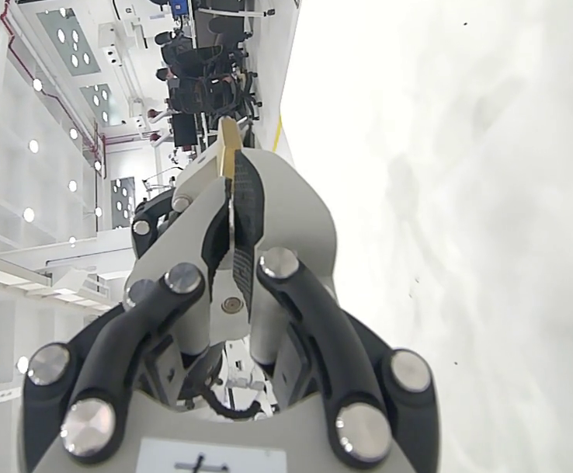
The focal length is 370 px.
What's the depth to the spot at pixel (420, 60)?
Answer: 26.2cm
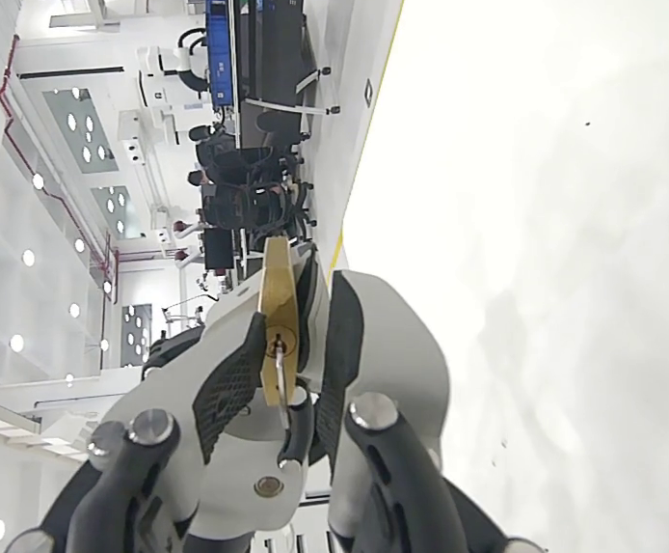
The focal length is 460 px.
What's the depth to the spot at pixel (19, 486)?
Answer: 432.2cm
